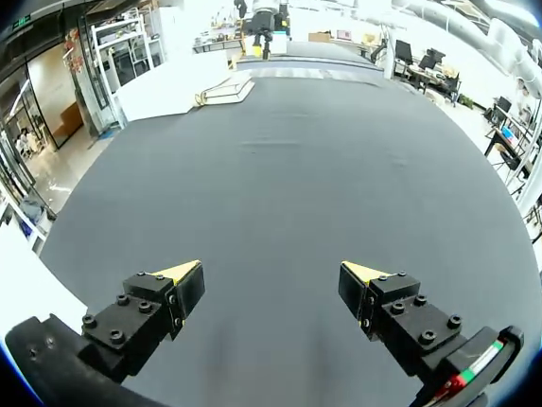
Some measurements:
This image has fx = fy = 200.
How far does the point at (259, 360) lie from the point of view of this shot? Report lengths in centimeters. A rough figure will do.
17

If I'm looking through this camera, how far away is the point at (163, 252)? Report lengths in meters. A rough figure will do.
0.26

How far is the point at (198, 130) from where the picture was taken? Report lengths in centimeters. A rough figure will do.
47

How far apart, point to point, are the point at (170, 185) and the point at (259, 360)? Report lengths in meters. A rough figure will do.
0.32

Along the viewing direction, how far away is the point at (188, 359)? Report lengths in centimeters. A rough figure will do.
16

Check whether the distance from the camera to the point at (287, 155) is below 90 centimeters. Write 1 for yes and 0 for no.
1

